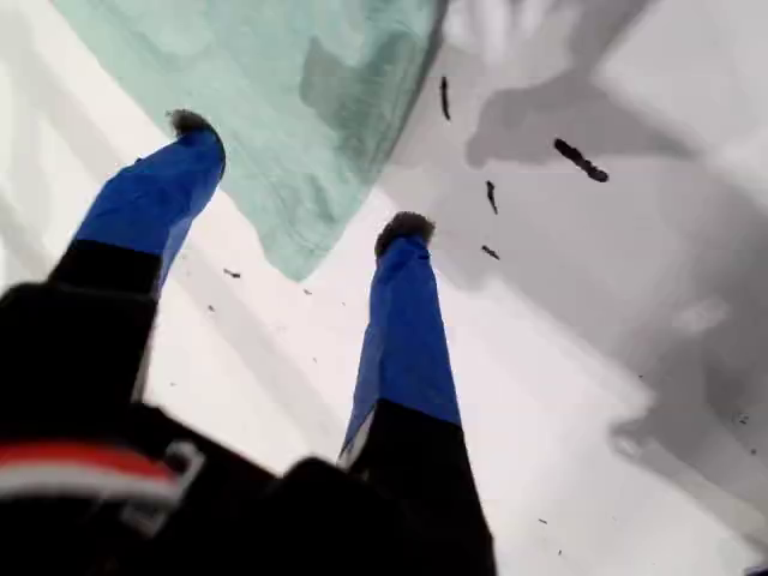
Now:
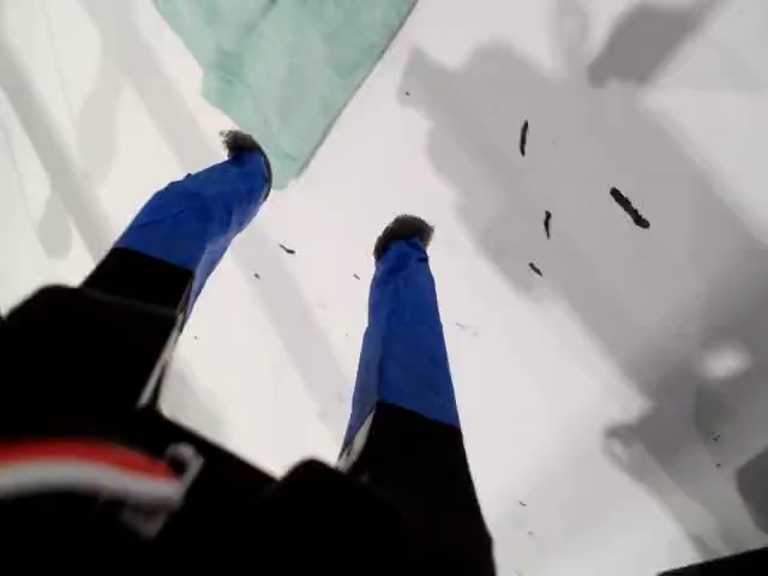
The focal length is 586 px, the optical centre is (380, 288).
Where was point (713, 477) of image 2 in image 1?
[749, 465]
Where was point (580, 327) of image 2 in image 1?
[555, 312]
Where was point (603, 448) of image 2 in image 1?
[611, 447]
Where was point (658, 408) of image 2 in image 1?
[663, 398]
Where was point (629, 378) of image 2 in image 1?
[624, 364]
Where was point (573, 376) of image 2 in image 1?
[559, 370]
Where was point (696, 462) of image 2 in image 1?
[724, 452]
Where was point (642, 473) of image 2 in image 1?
[663, 471]
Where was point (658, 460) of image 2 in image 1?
[678, 454]
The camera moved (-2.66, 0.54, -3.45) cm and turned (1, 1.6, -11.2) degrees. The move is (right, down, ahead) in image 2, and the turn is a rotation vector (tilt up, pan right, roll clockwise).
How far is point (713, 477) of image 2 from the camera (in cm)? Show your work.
In image 1: (749, 465)
Lens distortion: small
Without the rotation = (749, 465) rotated by (-1, -1.6, 11.2) degrees = (687, 539)
Shift in y = 539 - 477 = 62 px
Pixels from centre = 539 - 288 = 251 px
Depth = (focal length × move down - pixels from centre × move ahead) / shift = (586 × 0.54 - 251 × (-3.45)) / 62 = (316.44 - (-865.95)) / 62 = 1182.39 / 62 = 19.1 cm
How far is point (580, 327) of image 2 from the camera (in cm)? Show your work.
In image 1: (555, 312)
Lens distortion: small
Without the rotation = (555, 312) rotated by (-1, -1.6, 11.2) degrees = (529, 354)
Shift in x = 529 - 580 = -51 px
Pixels from centre = 529 - 380 = 149 px
Depth = (focal length × move right - pixels from centre × move ahead) / shift = (586 × (-2.66) - 149 × (-3.45)) / (-51) = (-1558.76 - (-514.05)) / (-51) = -1044.71 / (-51) = 20.5 cm
